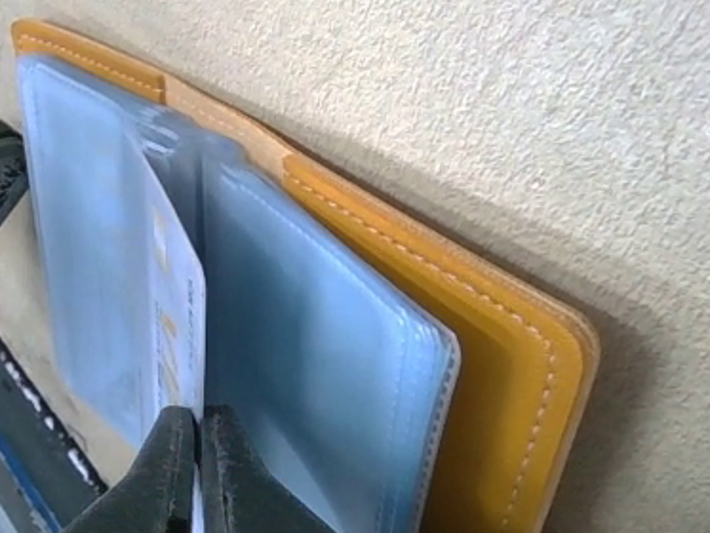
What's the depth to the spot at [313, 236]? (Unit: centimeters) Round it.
13 centimeters
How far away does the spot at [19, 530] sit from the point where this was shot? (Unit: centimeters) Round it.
36 centimeters
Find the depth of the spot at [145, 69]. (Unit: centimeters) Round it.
16 centimeters
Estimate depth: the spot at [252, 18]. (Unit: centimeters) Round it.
14 centimeters
